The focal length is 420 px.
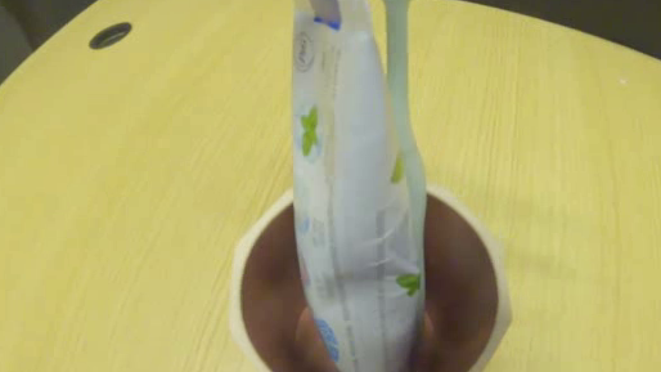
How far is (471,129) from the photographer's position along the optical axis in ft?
0.847

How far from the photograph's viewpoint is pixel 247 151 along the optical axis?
0.844 feet

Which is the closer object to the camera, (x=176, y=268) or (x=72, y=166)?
(x=176, y=268)

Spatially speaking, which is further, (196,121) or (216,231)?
(196,121)

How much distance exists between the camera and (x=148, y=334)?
191 mm

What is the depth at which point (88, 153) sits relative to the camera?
0.270 m

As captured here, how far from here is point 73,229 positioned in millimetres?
232

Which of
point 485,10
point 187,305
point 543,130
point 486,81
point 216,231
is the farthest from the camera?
point 485,10

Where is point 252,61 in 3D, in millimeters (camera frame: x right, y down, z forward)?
(-64, -114, 313)

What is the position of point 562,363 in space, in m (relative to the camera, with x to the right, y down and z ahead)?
(0.116, 0.099, 0.165)

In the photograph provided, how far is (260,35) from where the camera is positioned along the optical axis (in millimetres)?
335

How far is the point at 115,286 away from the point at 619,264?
295mm

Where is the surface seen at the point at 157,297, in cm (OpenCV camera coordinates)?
(-9.6, 6.5, 20.3)

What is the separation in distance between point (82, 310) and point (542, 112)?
336 millimetres

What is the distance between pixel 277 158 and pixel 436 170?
0.097m

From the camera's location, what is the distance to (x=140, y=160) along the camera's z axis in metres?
0.261

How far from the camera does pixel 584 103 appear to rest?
27.2 centimetres

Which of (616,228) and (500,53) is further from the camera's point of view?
(500,53)

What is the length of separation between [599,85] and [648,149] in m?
0.079

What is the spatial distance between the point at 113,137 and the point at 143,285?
138 millimetres

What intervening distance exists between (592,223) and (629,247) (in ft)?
0.101

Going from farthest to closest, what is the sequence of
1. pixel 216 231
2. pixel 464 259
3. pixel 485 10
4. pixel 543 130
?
1. pixel 485 10
2. pixel 543 130
3. pixel 216 231
4. pixel 464 259

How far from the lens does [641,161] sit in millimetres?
237
